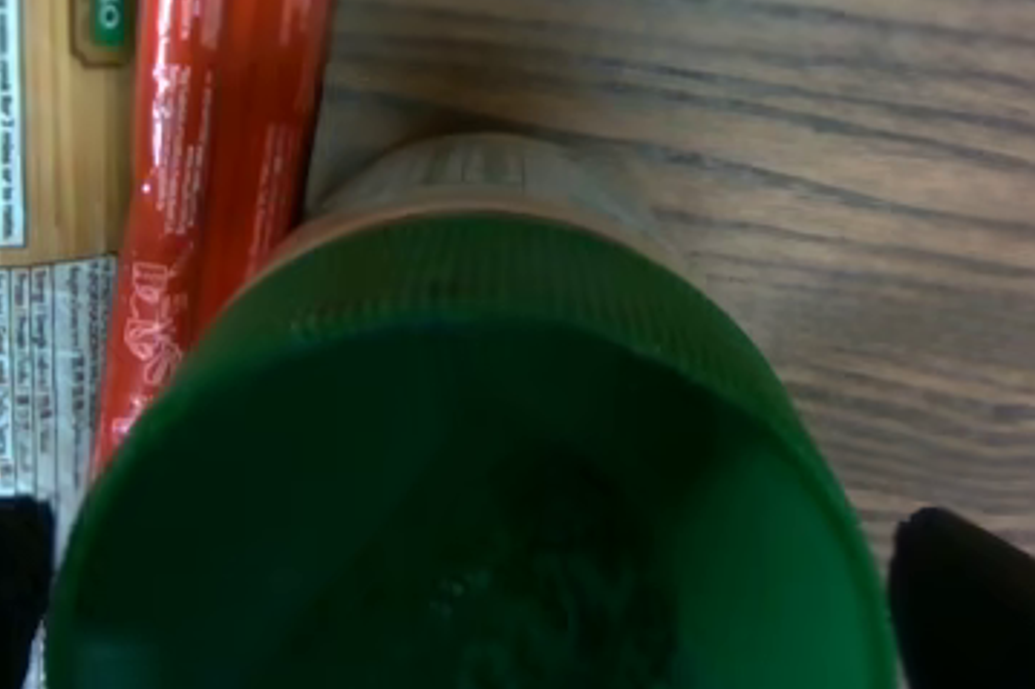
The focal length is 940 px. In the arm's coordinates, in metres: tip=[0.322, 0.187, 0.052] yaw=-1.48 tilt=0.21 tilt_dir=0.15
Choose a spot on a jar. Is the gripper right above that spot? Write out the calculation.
Jar: at (462, 503)
Where the gripper would land: (465, 552)
Error right in the image ≈ 0.001 m
Error up in the image ≈ 0.018 m
Image right, in the arm's axes = (cos(yaw), sin(yaw)) = (cos(-1.48), sin(-1.48)) = (0.091, -0.996)
Image up, in the arm's axes = (-sin(yaw), cos(yaw)) = (0.996, 0.091)
Move = error right × image right + error up × image up = 0.001 × (0.091, -0.996) + 0.018 × (0.996, 0.091) = (0.018, 0.001) m
Goal = tip + move = (0.322, 0.187) + (0.018, 0.001) = (0.340, 0.188) m
Length of the move = √(0.018² + 0.001²) = 0.018 m
Lined up (within 0.02 m)? 0.018 < 0.02, so yes
